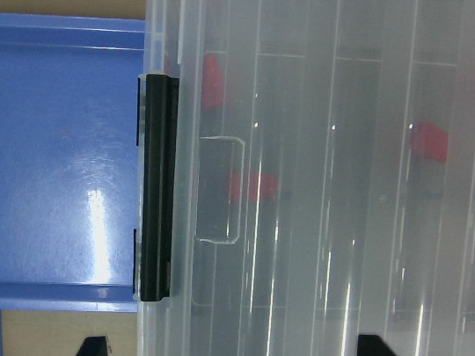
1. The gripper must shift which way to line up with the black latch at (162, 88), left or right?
left
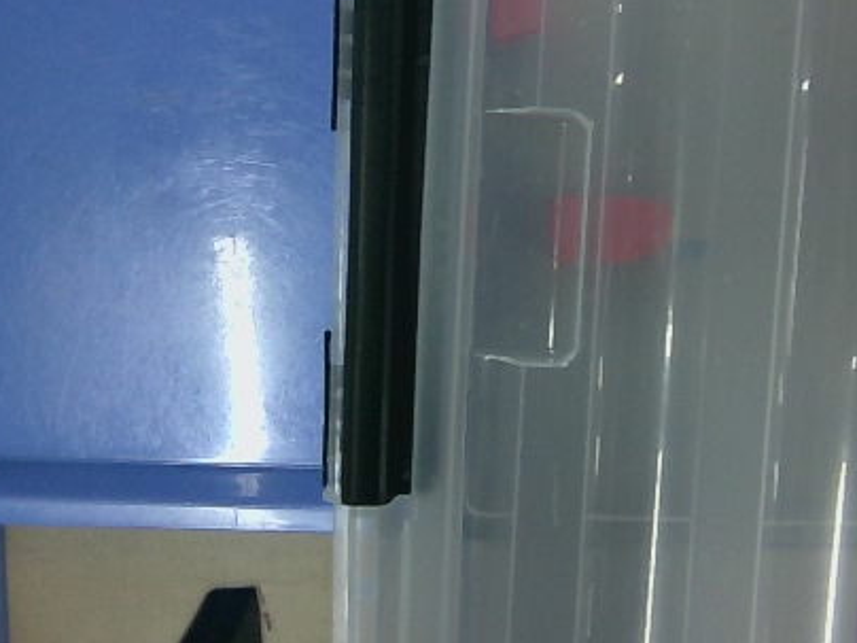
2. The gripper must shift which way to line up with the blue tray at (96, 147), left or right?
left
